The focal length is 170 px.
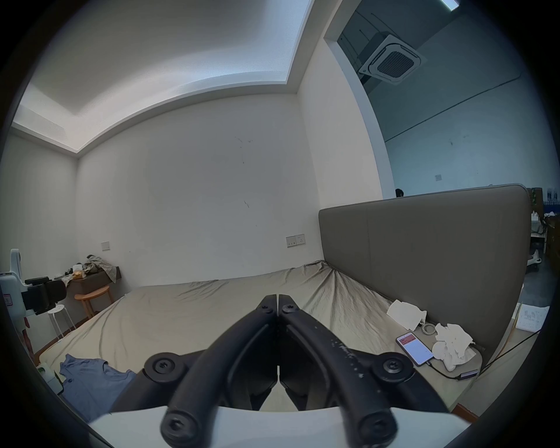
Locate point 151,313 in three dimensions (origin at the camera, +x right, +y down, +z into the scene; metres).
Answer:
(-0.862, 0.601, 0.779)

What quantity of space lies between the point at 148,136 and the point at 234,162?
112.4cm

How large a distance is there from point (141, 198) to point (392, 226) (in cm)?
204.5

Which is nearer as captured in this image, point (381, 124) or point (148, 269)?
point (148, 269)

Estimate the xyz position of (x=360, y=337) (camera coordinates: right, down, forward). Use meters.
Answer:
(0.312, 0.439, 0.496)

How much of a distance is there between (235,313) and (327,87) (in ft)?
5.431

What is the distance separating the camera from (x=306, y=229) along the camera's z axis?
5.051 ft

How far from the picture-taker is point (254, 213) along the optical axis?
146.8cm

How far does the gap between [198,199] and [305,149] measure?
1.132 meters

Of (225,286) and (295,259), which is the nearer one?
(225,286)

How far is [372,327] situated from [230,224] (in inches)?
51.17

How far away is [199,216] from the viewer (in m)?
1.395

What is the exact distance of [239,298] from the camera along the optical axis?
3.368 feet

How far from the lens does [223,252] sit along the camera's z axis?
1433 mm

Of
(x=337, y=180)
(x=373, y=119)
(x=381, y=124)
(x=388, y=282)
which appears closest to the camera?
(x=388, y=282)

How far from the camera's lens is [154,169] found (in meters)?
1.308

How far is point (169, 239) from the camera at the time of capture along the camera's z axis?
1.352 m

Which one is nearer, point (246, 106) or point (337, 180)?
point (337, 180)

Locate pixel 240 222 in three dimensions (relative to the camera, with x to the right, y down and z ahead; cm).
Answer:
(-35.6, -1.5, 145.2)

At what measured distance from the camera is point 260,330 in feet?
0.229

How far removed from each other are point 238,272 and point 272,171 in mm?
993

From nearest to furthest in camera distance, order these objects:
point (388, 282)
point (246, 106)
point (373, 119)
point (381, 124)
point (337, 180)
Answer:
point (388, 282) → point (373, 119) → point (337, 180) → point (246, 106) → point (381, 124)

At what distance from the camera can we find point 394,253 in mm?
608
